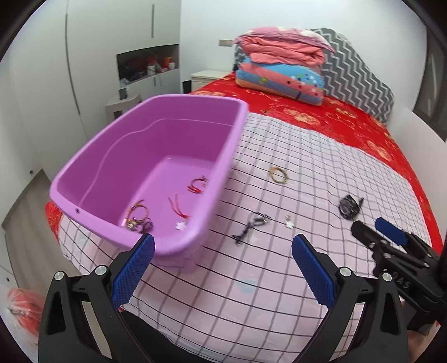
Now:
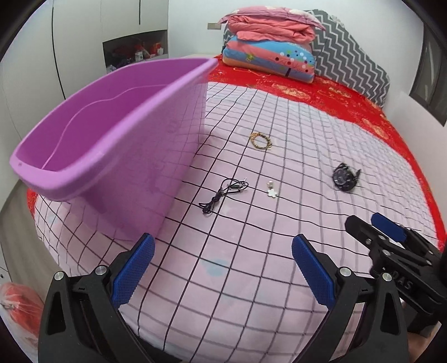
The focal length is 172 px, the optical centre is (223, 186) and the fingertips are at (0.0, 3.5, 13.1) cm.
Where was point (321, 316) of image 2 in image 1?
[323, 317]
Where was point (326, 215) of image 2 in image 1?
[332, 242]
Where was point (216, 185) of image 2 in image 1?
[244, 218]
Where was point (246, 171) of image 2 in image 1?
[268, 204]
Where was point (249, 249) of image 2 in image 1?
[272, 271]
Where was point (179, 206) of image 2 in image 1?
[215, 237]
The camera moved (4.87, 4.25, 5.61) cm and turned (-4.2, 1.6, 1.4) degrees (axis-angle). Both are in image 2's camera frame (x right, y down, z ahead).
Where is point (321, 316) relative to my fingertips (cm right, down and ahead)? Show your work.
Match in image 1: (323, 317)
Lens distortion: too large to triangulate
Depth ≈ 17.0 cm
Right of the camera ≈ 14.8 cm
Down from the camera ≈ 19.7 cm
From the fingertips = (right, down, depth) − fingertips = (14.8, 19.7, 17.0) − (0.0, 3.5, 13.1) = (14.8, 16.2, 3.9) cm
Between the fingers? no
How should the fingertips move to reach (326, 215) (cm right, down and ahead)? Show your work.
Match in image 1: (332, 242)
Lens distortion: too large to triangulate
Depth ≈ 28.8 cm
Right of the camera ≈ 19.9 cm
Down from the camera ≈ 5.7 cm
From the fingertips = (right, down, depth) − fingertips = (19.9, 5.7, 28.8) − (0.0, 3.5, 13.1) = (19.9, 2.2, 15.7) cm
Between the fingers? no
